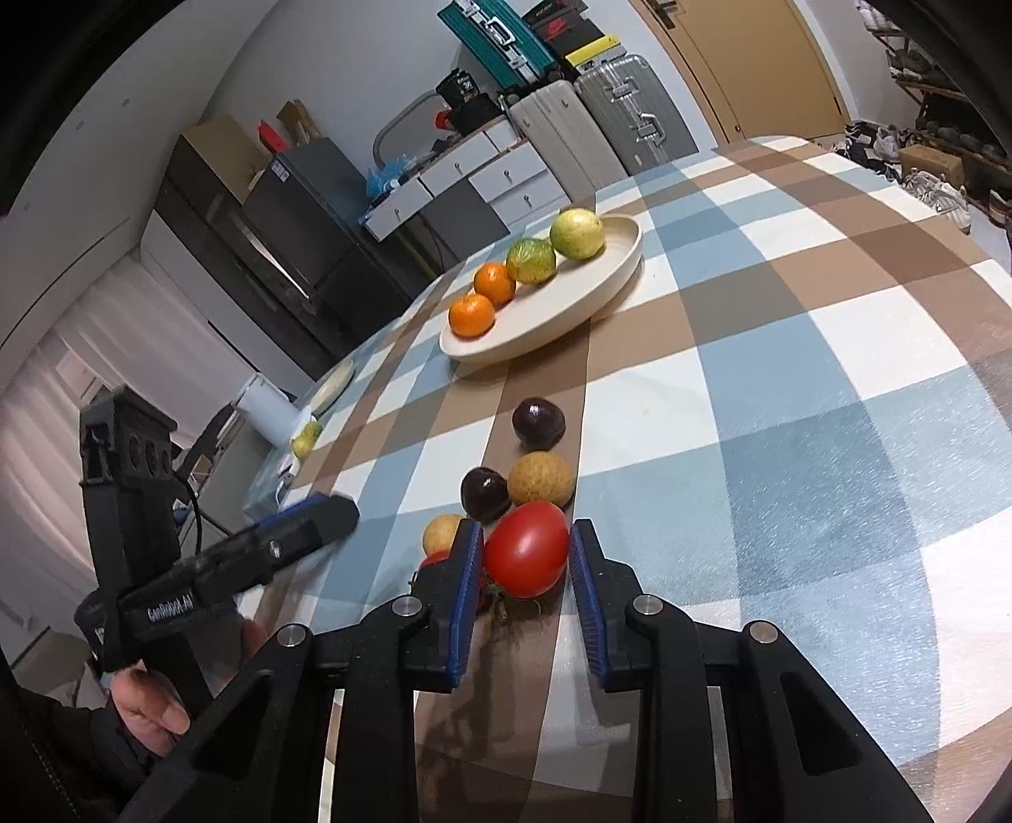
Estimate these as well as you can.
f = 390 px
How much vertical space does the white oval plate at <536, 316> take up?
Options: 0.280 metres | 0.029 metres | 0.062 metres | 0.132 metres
0.029 metres

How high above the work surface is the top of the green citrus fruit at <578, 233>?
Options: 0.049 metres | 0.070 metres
0.049 metres

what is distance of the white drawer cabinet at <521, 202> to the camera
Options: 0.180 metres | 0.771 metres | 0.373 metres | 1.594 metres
1.594 metres

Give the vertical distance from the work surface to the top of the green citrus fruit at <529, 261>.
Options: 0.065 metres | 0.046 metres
0.046 metres

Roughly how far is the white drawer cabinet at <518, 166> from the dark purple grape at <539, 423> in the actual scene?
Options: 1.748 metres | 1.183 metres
1.748 metres

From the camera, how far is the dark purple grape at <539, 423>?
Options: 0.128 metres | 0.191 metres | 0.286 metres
0.191 metres

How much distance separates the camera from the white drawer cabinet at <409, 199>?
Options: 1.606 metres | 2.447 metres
1.606 metres

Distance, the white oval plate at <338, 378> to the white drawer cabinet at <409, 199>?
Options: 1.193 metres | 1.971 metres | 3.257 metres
1.193 metres

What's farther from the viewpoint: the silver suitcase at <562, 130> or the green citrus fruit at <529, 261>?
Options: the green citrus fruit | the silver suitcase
the silver suitcase

